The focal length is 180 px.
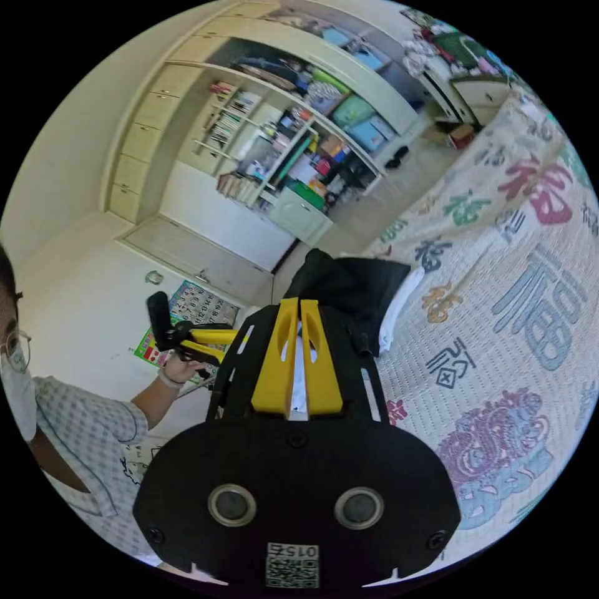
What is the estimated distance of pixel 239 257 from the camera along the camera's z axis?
8.044 feet

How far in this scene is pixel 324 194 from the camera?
166.3cm

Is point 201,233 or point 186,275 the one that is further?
point 201,233

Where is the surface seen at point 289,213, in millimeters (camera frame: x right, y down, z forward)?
(-82, -904, 1648)

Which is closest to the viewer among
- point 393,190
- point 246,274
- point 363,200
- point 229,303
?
point 393,190

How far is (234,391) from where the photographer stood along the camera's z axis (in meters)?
0.062

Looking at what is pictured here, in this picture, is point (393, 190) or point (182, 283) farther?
point (182, 283)

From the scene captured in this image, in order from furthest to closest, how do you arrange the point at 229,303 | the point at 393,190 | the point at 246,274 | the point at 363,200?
the point at 246,274, the point at 229,303, the point at 363,200, the point at 393,190

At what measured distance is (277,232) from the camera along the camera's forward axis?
7.419ft

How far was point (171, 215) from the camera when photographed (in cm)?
193.9

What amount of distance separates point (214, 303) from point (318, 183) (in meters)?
1.640

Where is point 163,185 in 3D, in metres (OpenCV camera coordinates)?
(-1.725, -1.507, 1.536)

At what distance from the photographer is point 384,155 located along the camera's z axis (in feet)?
3.635

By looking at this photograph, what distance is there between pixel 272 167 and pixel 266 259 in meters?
1.385

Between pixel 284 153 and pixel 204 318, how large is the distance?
5.489 ft

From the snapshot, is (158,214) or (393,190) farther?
(158,214)

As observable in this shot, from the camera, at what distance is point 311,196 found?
63.54 inches

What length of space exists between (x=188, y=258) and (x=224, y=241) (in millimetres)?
670

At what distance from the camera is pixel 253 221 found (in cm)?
214.6

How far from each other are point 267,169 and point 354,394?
1951mm

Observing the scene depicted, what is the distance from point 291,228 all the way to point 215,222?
1141 millimetres

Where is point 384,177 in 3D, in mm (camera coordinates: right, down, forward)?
(763, -1110, 1210)

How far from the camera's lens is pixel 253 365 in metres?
0.072
